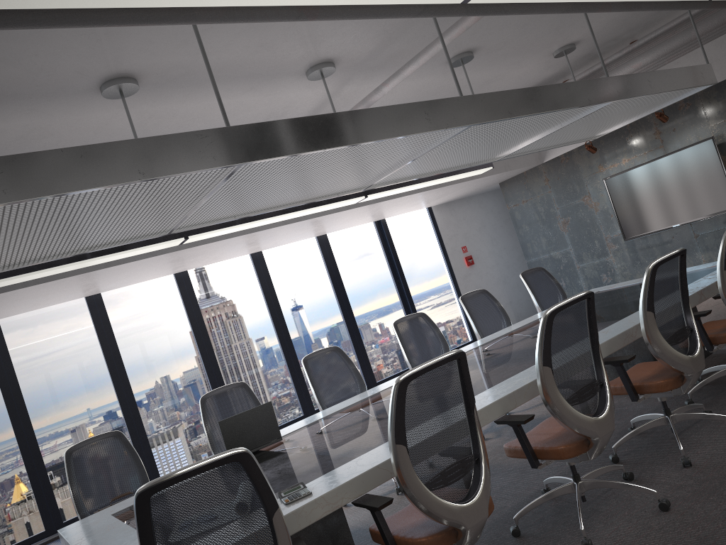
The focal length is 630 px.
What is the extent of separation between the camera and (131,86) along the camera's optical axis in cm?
419

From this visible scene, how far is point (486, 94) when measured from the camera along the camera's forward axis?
13.5 feet

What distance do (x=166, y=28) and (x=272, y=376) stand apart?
595 centimetres

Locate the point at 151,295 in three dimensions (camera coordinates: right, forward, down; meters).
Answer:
(-2.77, 8.23, 0.30)

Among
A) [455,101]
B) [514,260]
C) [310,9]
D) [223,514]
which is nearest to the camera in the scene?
[223,514]

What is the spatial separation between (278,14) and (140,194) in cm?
109

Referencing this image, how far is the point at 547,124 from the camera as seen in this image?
5.05 m

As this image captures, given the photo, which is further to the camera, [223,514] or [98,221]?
[98,221]

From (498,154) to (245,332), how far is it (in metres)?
4.62

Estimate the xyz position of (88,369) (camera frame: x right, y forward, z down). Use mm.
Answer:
(-3342, 7649, 1177)

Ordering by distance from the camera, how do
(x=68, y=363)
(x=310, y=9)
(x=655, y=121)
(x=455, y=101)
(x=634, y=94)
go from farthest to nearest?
(x=655, y=121), (x=68, y=363), (x=634, y=94), (x=455, y=101), (x=310, y=9)

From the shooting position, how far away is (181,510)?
2.12 metres

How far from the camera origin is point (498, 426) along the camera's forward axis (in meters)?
5.60

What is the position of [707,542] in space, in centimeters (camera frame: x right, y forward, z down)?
(150, 274, 118)

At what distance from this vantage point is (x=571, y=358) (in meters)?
3.26

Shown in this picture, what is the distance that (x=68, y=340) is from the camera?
7.60 m

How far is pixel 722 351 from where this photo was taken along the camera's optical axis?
219 inches

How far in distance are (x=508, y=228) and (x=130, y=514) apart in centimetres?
955

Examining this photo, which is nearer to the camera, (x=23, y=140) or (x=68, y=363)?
(x=23, y=140)

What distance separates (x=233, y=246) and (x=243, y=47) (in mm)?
3601

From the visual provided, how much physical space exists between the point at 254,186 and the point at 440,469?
1.97 metres

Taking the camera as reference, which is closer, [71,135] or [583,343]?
[583,343]

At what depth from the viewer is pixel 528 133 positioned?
5.14 meters
